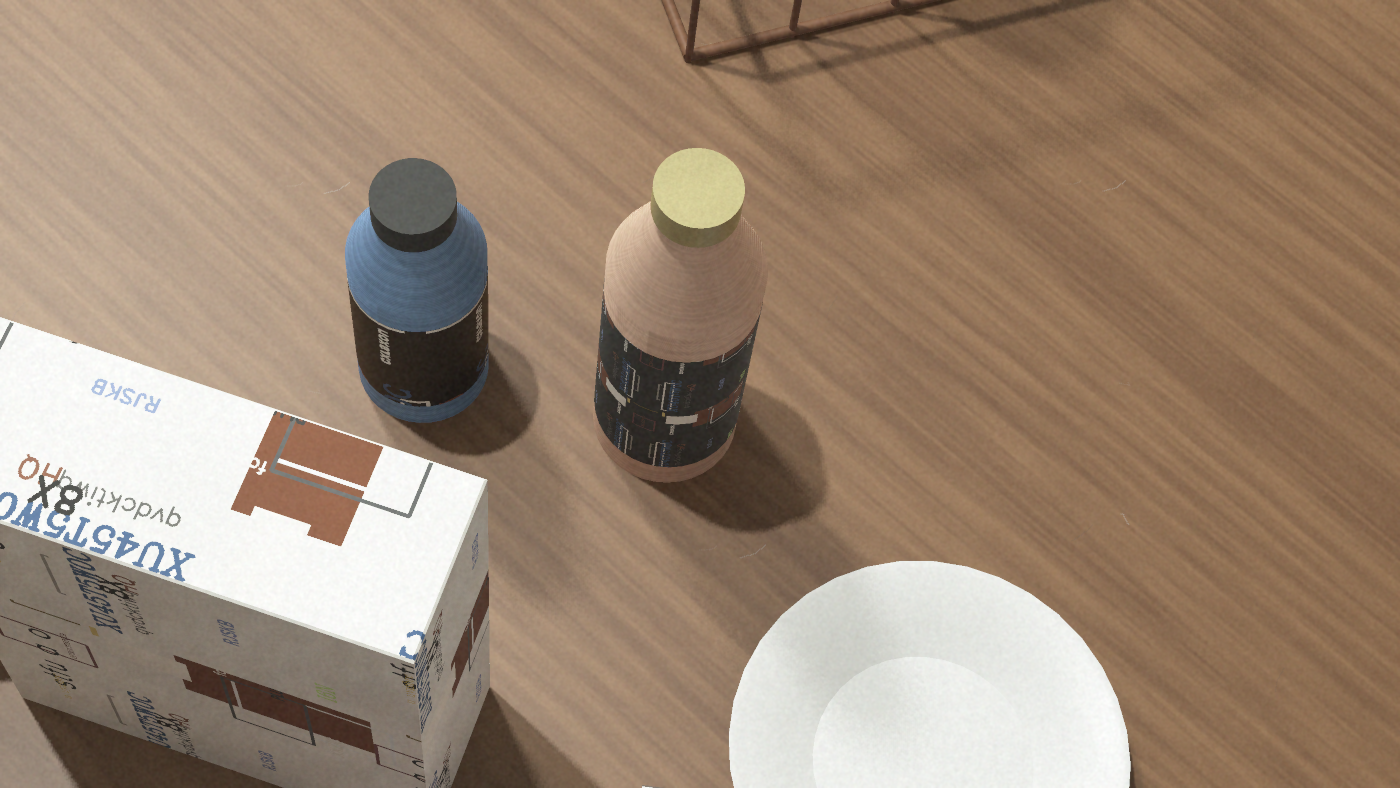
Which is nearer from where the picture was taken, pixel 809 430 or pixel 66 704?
pixel 66 704

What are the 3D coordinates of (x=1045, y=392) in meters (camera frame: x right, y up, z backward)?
(0.137, 0.001, -0.957)

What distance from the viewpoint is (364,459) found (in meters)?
0.711

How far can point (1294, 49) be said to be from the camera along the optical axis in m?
1.036

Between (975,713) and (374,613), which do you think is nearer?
(374,613)

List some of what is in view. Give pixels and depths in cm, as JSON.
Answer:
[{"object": "bottle", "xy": [418, 294], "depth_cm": 84.2}]

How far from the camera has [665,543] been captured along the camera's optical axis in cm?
91.7

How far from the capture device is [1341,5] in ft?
3.438

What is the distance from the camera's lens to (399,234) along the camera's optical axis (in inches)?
32.17

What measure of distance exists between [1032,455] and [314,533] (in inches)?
13.60

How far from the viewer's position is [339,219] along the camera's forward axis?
0.966 meters

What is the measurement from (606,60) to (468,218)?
177 mm

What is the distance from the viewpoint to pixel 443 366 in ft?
2.920

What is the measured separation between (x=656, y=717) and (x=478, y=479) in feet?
0.678

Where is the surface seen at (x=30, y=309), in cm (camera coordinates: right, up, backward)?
(-26.1, 3.3, -93.9)

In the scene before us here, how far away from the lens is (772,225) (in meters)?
0.980

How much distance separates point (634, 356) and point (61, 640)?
21.5 centimetres

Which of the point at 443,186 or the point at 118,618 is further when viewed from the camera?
the point at 443,186
